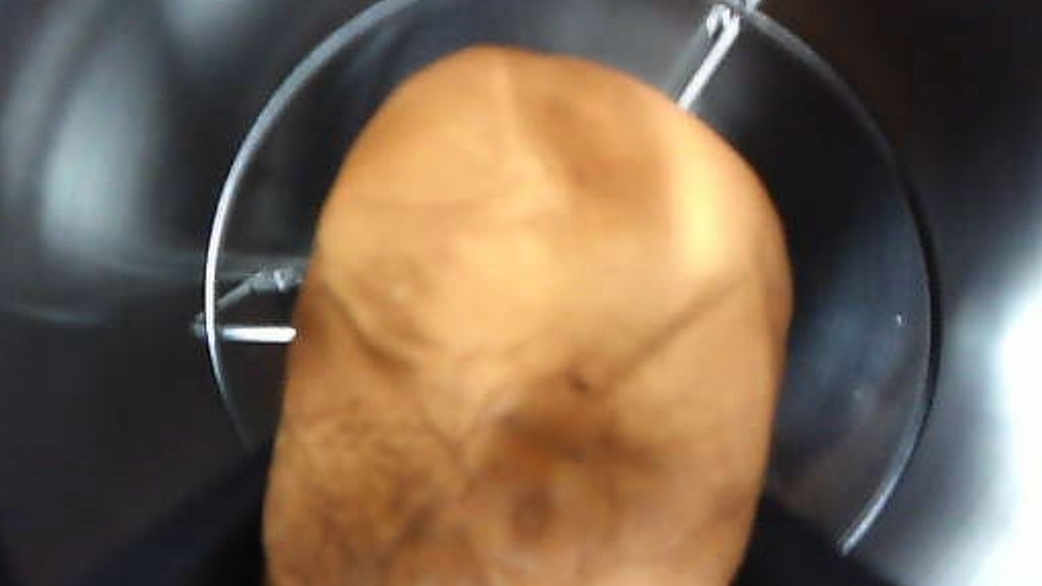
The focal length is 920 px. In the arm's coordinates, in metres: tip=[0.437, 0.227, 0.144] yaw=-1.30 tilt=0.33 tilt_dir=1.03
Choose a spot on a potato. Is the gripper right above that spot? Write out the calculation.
Potato: at (530, 409)
Where the gripper would land: (479, 465)
Error right in the picture ≈ 0.012 m
Error up in the picture ≈ 0.020 m
Picture right, in the arm's axes = (cos(yaw), sin(yaw)) = (cos(-1.30), sin(-1.30)) = (0.267, -0.964)
Picture up, in the arm's axes = (-sin(yaw), cos(yaw)) = (0.964, 0.267)
Move = error right · picture right + error up · picture up = 0.012 · (0.267, -0.964) + 0.020 · (0.964, 0.267) = (0.022, -0.006) m
Target = tip + move = (0.437, 0.227) + (0.022, -0.006) = (0.459, 0.221) m
Distance to move = √(0.022² + (-0.006)²) = 0.023 m
Lined up (within 0.02 m)? 0.023 ≥ 0.02, so no
